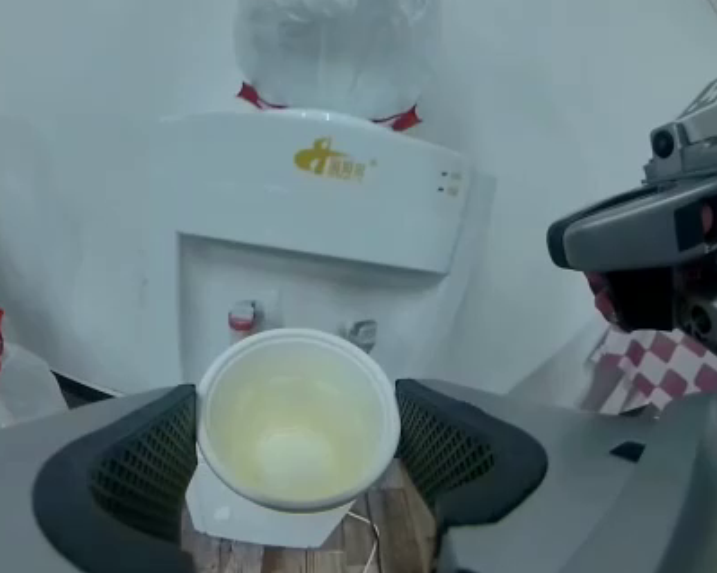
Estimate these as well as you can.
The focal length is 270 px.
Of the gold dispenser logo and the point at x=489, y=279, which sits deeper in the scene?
The point at x=489, y=279.
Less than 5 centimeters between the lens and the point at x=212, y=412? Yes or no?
No.
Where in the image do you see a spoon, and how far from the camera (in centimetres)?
Spoon not visible.
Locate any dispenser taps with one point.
x=241, y=320
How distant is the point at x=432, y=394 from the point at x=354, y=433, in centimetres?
3 centimeters.
